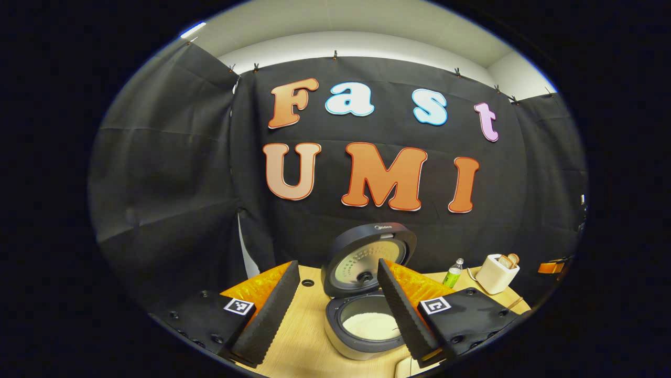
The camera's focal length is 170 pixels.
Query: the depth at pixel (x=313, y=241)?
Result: ~86.3 centimeters
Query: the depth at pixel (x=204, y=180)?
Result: ~66.7 centimeters
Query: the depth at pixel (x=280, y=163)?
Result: ~83.1 centimeters
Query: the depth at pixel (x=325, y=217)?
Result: ~82.4 centimeters
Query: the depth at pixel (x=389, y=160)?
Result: ~72.0 centimeters
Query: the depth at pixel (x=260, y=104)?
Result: ~80.9 centimeters
